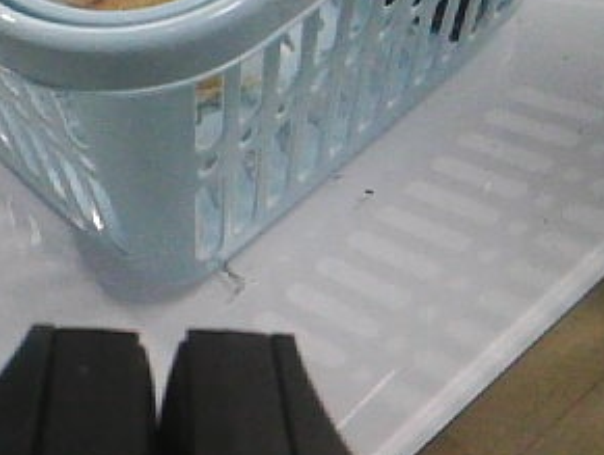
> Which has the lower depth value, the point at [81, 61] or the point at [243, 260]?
The point at [81, 61]
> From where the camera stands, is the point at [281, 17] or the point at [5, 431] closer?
The point at [5, 431]
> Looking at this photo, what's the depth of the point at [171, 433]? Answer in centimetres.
9.8 cm
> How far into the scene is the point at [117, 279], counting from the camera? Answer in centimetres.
43.8 cm
